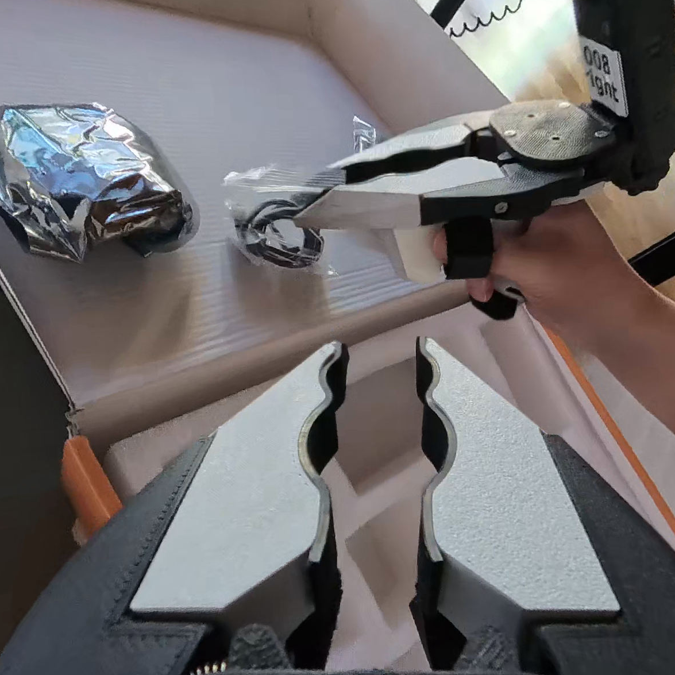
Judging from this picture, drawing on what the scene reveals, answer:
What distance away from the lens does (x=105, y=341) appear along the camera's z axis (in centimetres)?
19.9

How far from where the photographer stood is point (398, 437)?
269 mm

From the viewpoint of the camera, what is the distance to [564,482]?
0.08 metres

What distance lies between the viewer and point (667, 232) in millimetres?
3225

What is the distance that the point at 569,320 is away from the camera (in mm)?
266

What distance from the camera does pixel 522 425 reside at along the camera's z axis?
0.302 ft

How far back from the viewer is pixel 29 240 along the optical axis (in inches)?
7.06

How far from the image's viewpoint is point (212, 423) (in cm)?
20.6

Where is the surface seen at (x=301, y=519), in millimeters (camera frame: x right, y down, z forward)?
(-6, 31, 75)

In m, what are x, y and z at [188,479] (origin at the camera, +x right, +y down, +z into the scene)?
(-0.027, 0.027, 0.086)

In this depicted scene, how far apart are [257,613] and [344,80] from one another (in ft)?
1.51

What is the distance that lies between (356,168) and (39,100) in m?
0.16

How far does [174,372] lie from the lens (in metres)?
0.20

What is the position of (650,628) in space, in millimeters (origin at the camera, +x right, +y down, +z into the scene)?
(41, 39, 53)
